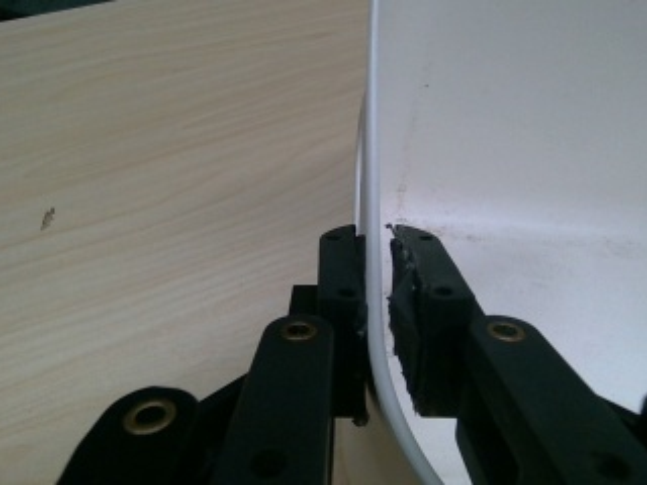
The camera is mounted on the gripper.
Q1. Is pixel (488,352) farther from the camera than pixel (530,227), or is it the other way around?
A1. pixel (530,227)

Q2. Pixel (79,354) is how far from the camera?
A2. approximately 8.4 inches

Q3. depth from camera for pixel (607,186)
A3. approximately 9.0 inches

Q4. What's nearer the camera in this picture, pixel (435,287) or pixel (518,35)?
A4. pixel (435,287)

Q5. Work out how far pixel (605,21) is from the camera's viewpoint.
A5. approximately 7.1 inches

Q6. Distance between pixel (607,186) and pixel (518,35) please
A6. approximately 4.0 inches

